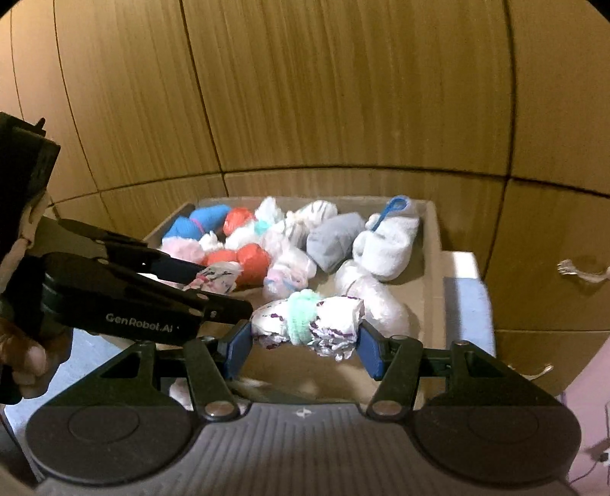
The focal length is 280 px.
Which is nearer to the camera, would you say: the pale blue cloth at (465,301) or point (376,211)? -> The pale blue cloth at (465,301).
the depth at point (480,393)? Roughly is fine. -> 5 cm.
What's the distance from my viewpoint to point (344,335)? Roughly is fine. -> 12 cm.
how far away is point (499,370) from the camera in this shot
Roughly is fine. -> 6 cm.
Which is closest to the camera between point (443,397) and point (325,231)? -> Point (443,397).
